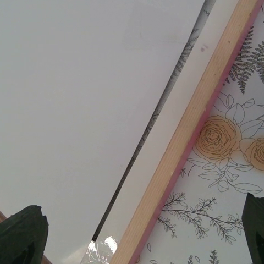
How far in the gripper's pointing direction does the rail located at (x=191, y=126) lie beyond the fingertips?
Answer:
Approximately 0.112 m.
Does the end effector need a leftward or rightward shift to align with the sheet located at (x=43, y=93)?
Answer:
Left.
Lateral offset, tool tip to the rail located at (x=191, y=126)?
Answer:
Right: 0.038 m.
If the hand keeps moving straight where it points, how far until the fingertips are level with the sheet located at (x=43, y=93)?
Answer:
Approximately 0.196 m.
